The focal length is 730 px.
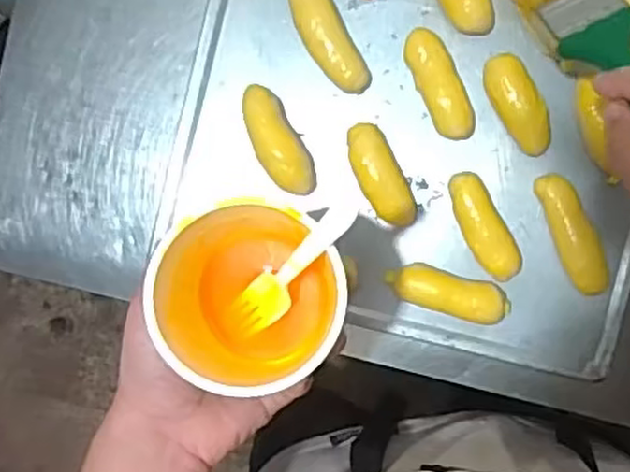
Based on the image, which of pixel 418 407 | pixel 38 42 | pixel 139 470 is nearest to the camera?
pixel 139 470

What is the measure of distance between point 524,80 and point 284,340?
9.03 inches

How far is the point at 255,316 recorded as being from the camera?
1.368ft

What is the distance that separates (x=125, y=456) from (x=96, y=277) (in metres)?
0.19

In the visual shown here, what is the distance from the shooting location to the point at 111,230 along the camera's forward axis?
53.2cm

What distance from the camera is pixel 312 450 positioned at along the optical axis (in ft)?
1.89

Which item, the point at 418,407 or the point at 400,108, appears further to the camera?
the point at 418,407

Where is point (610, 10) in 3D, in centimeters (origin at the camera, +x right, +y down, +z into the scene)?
(16.7, -12.8, 39.4)

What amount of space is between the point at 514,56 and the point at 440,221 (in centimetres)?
12.1

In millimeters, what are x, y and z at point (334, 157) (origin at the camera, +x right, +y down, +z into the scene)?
(15, -55, 511)

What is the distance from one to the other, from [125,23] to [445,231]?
0.875 ft

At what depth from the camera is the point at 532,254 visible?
493 millimetres

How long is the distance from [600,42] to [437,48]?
11.8cm

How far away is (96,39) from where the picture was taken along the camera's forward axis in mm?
530

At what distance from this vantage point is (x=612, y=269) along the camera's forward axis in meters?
0.48

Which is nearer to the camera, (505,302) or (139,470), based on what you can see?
(139,470)

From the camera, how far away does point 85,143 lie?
0.53m

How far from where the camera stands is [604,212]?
48.3 cm

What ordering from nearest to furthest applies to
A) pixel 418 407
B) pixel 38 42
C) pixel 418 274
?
pixel 418 274 < pixel 38 42 < pixel 418 407

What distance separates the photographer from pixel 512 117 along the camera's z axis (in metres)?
0.47

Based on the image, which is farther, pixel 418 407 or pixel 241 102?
pixel 418 407

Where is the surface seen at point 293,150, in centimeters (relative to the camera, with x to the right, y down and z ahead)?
(-1.3, -5.8, 49.6)

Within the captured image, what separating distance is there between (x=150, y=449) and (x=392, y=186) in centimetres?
22.4
